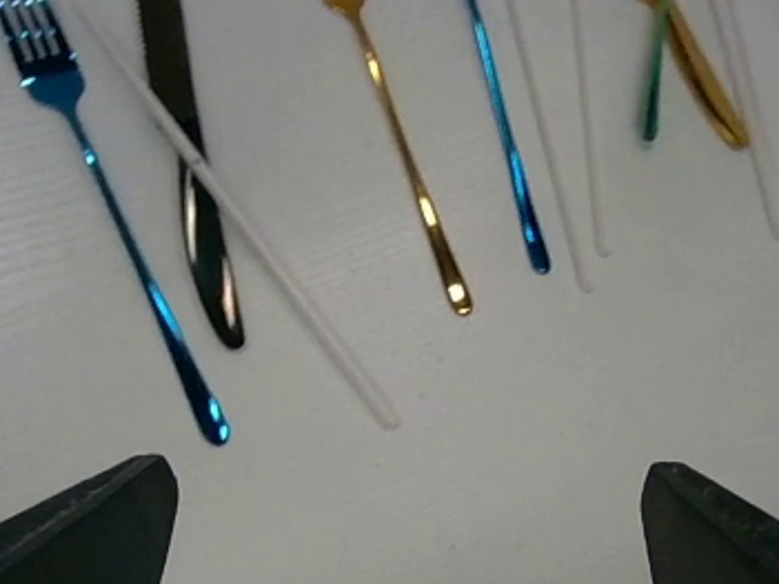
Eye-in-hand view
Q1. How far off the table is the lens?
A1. 15.3 in.

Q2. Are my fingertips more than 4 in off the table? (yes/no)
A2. Yes.

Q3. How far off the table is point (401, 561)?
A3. 0.0 in.

